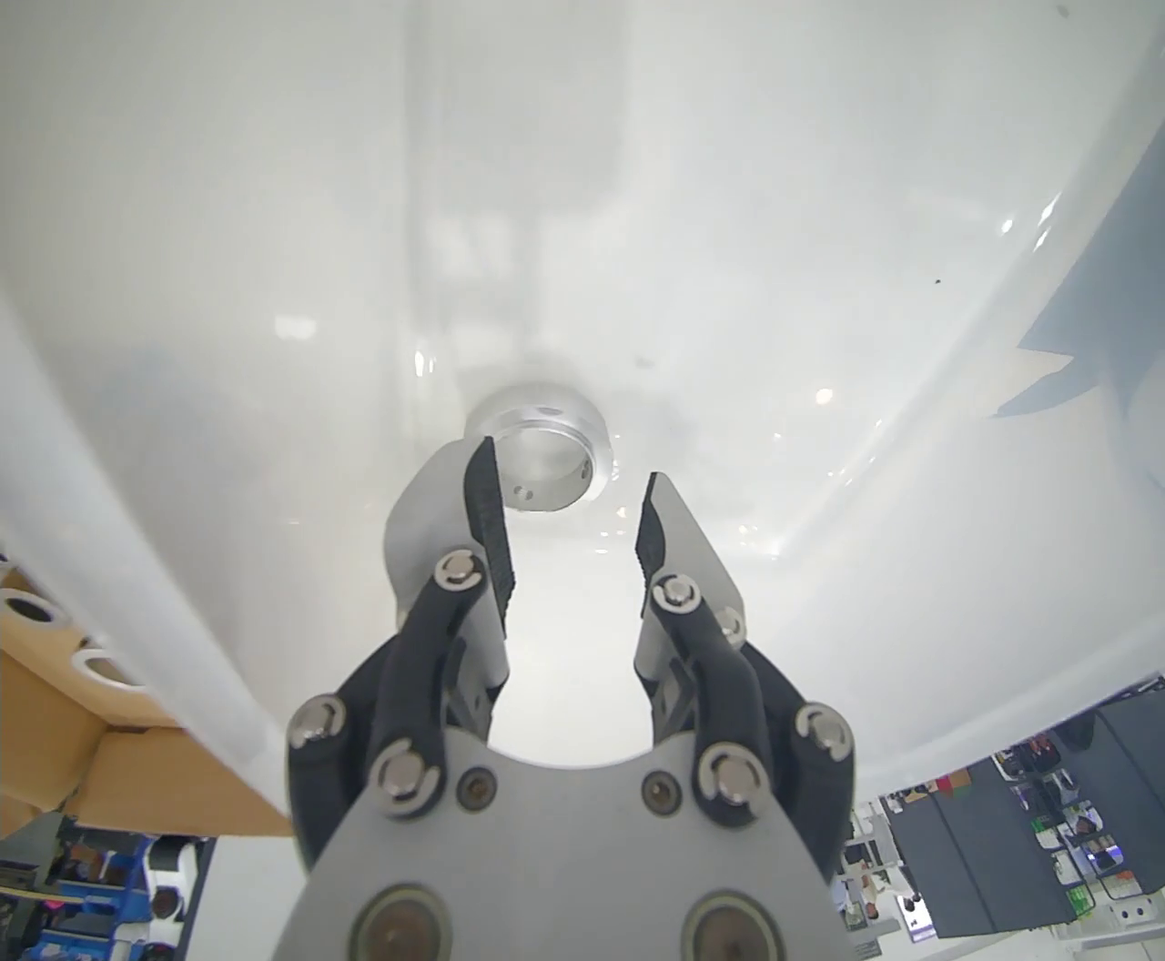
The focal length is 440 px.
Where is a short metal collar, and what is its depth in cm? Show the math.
Location: (537, 455)
Opposite edges: (509, 386), (577, 500)
Size in the image = √((577 - 509)² + (500 - 386)²) = 133 px
Actual size ≈ 4.6 cm
Distance from the camera = focal length · actual size / size in the image = 440 · 4.6 / 133 = 15.2 cm
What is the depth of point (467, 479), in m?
0.11
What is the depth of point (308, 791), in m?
0.06
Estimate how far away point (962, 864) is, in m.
2.71
